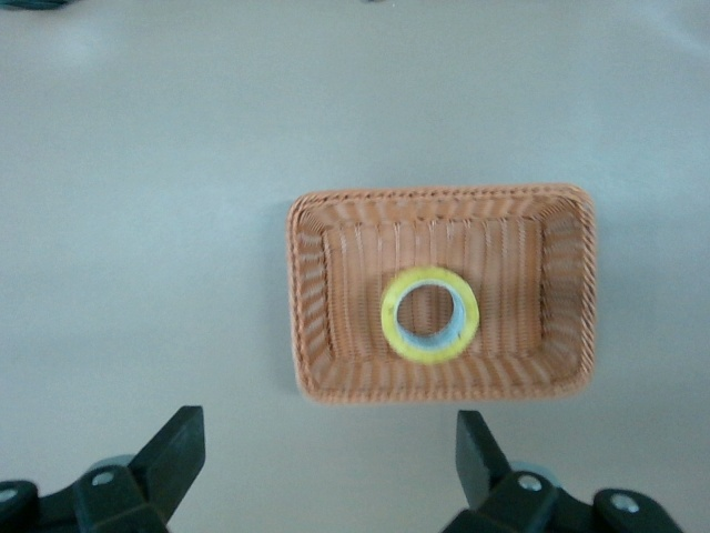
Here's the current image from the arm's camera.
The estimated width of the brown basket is 10 in.
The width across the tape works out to 5 in.
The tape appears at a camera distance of 22 in.
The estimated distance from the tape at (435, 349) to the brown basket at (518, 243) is 7 in.
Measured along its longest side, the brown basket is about 14 in.
